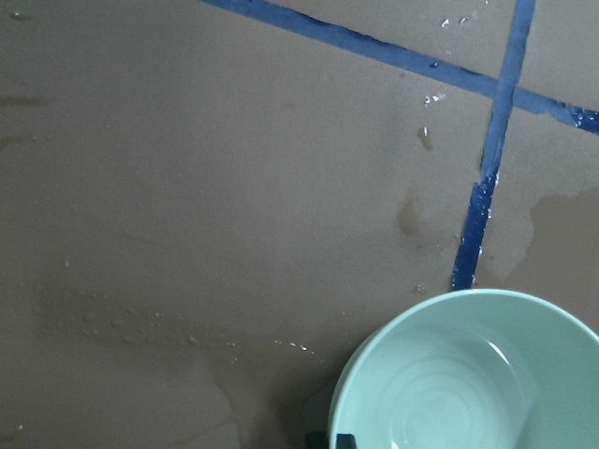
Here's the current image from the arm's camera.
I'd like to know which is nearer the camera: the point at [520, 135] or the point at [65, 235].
point at [65, 235]
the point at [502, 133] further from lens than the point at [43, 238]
yes
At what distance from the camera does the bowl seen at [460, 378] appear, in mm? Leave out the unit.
187
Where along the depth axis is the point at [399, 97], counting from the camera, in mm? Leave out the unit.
199
